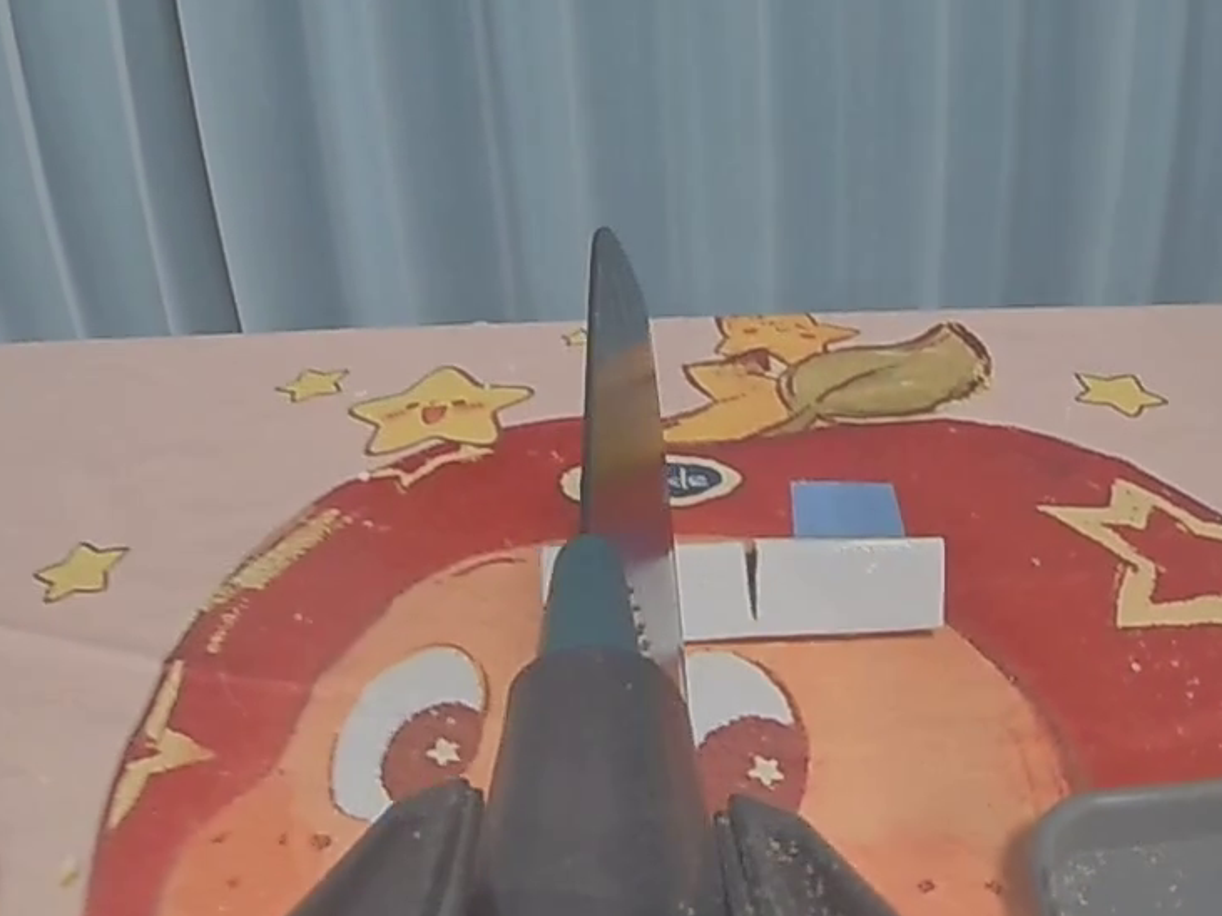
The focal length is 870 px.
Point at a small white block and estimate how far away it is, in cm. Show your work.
Position in the image: (813, 587)
Edges: (754, 588), (943, 586)
Span in the image = sqrt((943 - 754)**2 + (588 - 586)**2) = 189 px
Real span ~ 5.4 cm
Distance from the camera = focal length * real span / span in the image = 870 * 5.4 / 189 = 24.9 cm
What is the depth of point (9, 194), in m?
1.028
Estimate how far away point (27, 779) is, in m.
0.203
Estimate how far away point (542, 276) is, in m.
1.019
